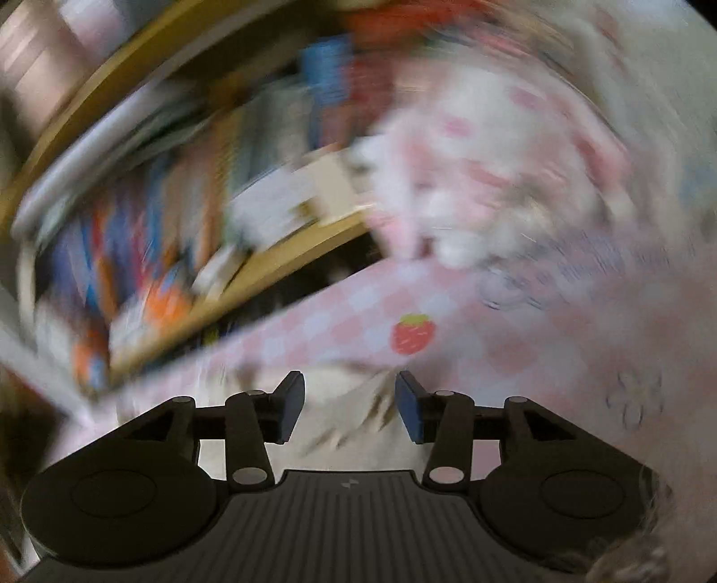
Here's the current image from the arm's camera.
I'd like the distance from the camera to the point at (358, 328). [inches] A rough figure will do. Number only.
12

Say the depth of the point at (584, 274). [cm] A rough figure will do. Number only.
21

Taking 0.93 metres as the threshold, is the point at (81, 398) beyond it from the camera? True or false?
false

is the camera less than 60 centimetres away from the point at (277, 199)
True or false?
true

